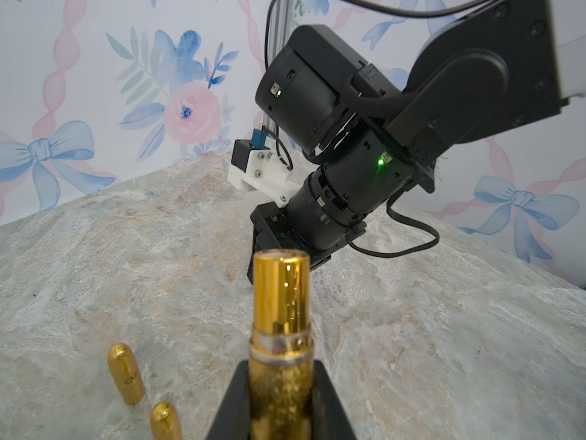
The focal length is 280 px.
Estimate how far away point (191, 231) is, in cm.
43.2
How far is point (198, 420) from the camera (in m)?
0.25
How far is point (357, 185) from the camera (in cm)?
20.5
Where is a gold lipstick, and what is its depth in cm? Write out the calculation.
Position in the image: (280, 346)
Opposite edges: (249, 353), (313, 353)
Apparent size = 313 - 249 = 64 px
Real size: about 1.6 cm
Depth = focal length * real size / apparent size = 280 * 1.6 / 64 = 7.0 cm
